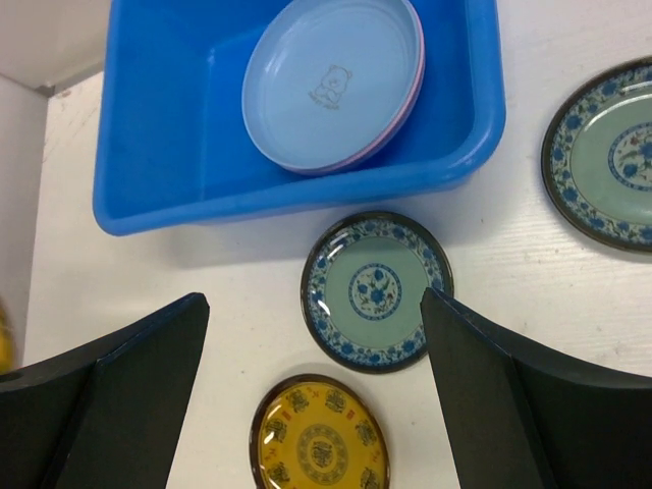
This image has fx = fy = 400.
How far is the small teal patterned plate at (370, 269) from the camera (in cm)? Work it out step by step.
Real span ~ 14.7 cm
Edges: (340, 363), (406, 218)
Span in the image = sqrt((406 - 340)**2 + (363 - 218)**2) = 159 px
Distance = focal length * real span / span in the image = 400 * 14.7 / 159 = 37.0 cm
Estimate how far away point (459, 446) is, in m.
0.108
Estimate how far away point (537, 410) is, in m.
0.067
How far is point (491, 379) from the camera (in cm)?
8.5
